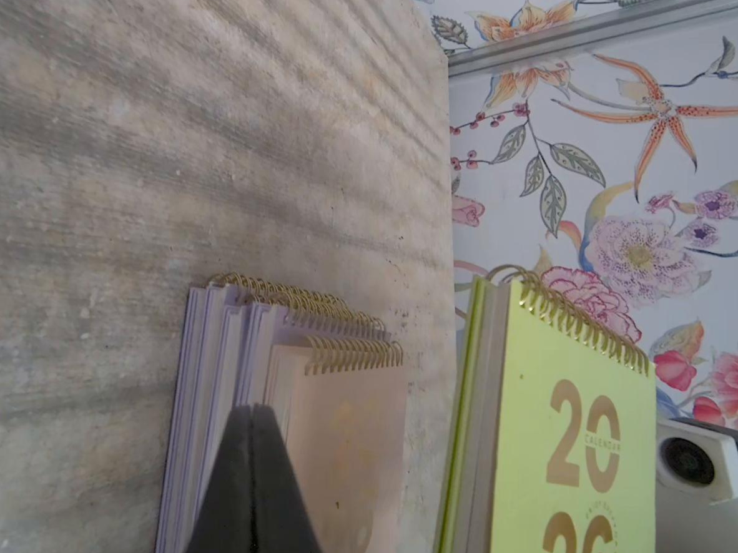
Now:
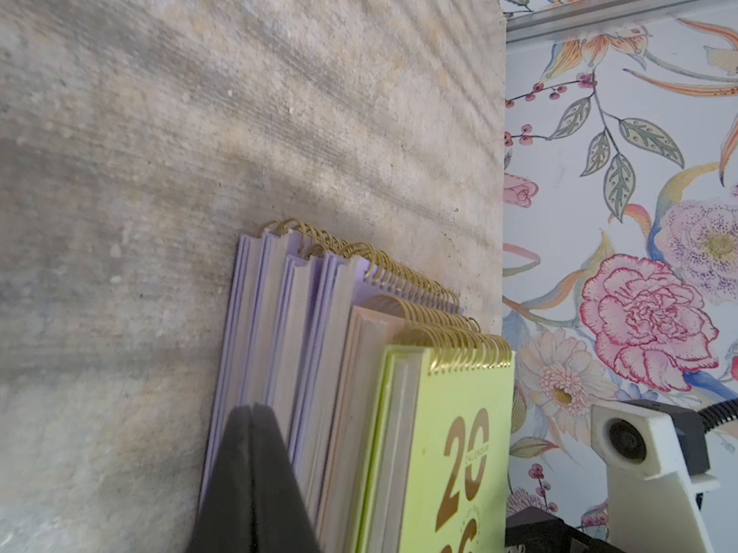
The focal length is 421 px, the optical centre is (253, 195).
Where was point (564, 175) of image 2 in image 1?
[506, 195]
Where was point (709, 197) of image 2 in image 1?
[627, 213]
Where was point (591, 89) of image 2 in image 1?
[525, 117]
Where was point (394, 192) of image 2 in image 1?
[335, 231]
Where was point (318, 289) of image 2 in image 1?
[247, 333]
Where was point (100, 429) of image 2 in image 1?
[75, 455]
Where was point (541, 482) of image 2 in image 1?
hidden
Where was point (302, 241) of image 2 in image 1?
[239, 291]
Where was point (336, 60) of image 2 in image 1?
[274, 128]
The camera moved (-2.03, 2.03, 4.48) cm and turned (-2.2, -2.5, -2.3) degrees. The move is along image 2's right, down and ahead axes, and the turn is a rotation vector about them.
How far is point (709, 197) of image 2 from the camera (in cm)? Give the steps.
In image 1: (627, 213)
Lens distortion: small
With the camera's turn undone = (627, 213) rotated by (2.2, 2.5, 2.3) degrees = (660, 213)
Disparity in x = 660 - 709 = -49 px
Pixels from centre = 660 - 253 = 407 px
Depth = (focal length × move right - pixels from centre × move ahead) / disparity = (421 × (-2.03) - 407 × 4.48) / (-49) = (-854.63 - 1823.36) / (-49) = -2677.99 / (-49) = 54.7 cm
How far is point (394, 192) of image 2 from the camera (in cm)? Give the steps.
In image 1: (335, 231)
Lens distortion: small
With the camera's turn undone = (335, 231) rotated by (2.2, 2.5, 2.3) degrees = (353, 219)
Disparity in x = 353 - 394 = -41 px
Pixels from centre = 353 - 253 = 100 px
Depth = (focal length × move right - pixels from centre × move ahead) / disparity = (421 × (-2.03) - 100 × 4.48) / (-41) = (-854.63 - 448) / (-41) = -1302.63 / (-41) = 31.8 cm
